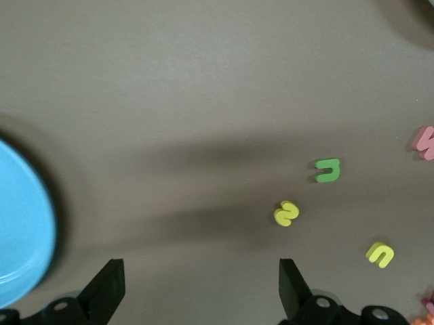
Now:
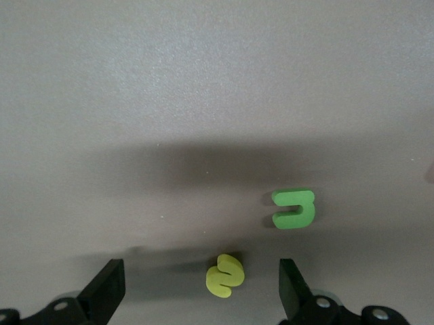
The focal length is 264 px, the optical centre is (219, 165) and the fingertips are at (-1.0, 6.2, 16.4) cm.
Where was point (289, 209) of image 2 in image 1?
[324, 170]
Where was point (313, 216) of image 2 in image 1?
[339, 174]
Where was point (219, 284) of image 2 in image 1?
[283, 217]
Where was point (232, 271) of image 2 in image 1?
[291, 209]
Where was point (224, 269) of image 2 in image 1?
[286, 208]
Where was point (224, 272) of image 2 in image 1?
[286, 210]
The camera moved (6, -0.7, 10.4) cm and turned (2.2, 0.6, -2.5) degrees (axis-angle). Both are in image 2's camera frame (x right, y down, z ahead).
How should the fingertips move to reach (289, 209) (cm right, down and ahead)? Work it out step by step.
Match in image 1: (324, 170)
Lens distortion: small
With the camera's turn undone = (324, 170) rotated by (-2.2, -0.6, 2.5) degrees = (320, 185)
Shift in x = 320 - 289 = 31 px
Pixels from centre = 320 - 219 = 101 px
Depth = (focal length * move right - pixels from centre * move ahead) / shift = (264 * 6 - 101 * 10.4) / 31 = (1584 - 1050.4) / 31 = 533.6 / 31 = 17.2 cm
Right of the camera = (x - centre x) * depth / focal length = (289 - 219) * 17.2 / 264 = 4.6 cm
Down from the camera = (y - centre y) * depth / focal length = (209 - 165) * 17.2 / 264 = 2.9 cm
From the fingertips = (right, down, depth) - fingertips = (4.6, 2.9, 17.2) - (-1.0, 6.2, 16.4) = (5.6, -3.3, 0.8) cm
Between the fingers? no
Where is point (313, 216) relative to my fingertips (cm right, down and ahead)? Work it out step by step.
Match in image 1: (339, 174)
Lens distortion: small
With the camera's turn undone = (339, 174) rotated by (-2.2, -0.6, 2.5) degrees = (335, 189)
Shift in y = 189 - 216 = -27 px
Pixels from centre = 189 - 165 = 24 px
Depth = (focal length * move down - pixels from centre * move ahead) / shift = (264 * (-0.7) - 24 * 10.4) / (-27) = (-184.8 - 249.6) / (-27) = -434.4 / (-27) = 16.1 cm
Right of the camera = (x - centre x) * depth / focal length = (313 - 219) * 16.1 / 264 = 5.7 cm
Down from the camera = (y - centre y) * depth / focal length = (216 - 165) * 16.1 / 264 = 3.1 cm
From the fingertips = (right, down, depth) - fingertips = (5.7, 3.1, 16.1) - (-1.0, 6.2, 16.4) = (6.7, -3.1, -0.3) cm
Between the fingers? no
